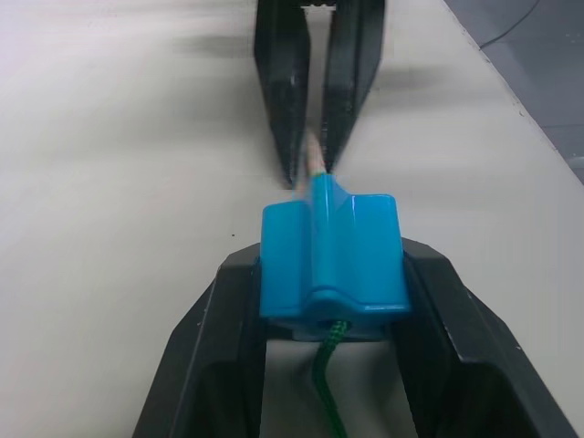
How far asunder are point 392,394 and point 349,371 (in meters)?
0.01

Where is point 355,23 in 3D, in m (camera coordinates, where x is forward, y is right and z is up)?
(0.112, 0.020, 0.061)

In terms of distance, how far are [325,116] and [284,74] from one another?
19 mm

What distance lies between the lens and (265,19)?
116mm

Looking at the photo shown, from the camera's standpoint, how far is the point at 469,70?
0.487ft

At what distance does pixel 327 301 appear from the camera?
6.7 centimetres

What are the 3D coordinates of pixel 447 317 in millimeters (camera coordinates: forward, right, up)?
(61, 27, -17)

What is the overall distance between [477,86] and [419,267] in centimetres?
10.7

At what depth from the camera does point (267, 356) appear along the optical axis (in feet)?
0.29

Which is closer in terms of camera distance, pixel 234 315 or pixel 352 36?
pixel 234 315

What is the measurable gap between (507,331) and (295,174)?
2.91 inches

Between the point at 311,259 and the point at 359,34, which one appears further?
the point at 359,34

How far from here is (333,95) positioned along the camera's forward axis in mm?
114

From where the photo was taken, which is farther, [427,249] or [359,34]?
[359,34]

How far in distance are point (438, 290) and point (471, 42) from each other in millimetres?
144

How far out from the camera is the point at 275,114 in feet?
0.38

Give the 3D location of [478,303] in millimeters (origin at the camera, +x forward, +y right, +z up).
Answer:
(66, 34, -16)

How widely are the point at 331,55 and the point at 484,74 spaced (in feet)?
0.24

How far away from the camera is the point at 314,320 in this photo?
7.5 centimetres

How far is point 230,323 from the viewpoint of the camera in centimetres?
6.2

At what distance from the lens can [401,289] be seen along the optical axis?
7.2 centimetres
